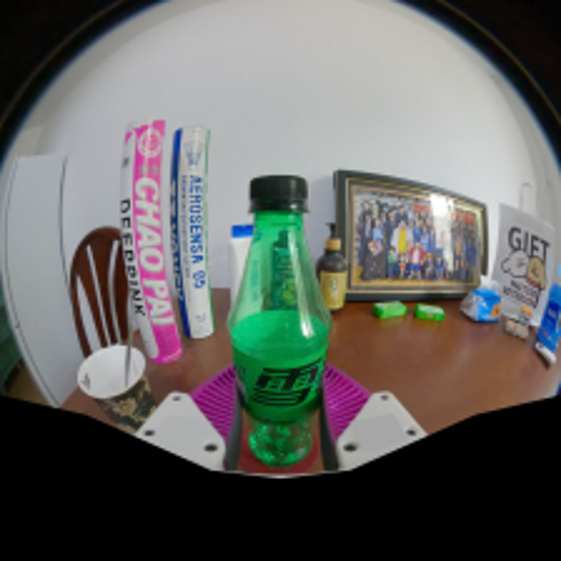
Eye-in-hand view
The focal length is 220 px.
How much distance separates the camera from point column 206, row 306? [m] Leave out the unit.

0.395

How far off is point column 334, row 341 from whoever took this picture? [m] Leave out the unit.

0.399

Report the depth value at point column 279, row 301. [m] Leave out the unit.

0.099

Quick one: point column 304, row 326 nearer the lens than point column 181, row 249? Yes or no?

yes

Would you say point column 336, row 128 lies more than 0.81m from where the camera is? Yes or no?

no

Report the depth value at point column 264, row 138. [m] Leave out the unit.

0.540

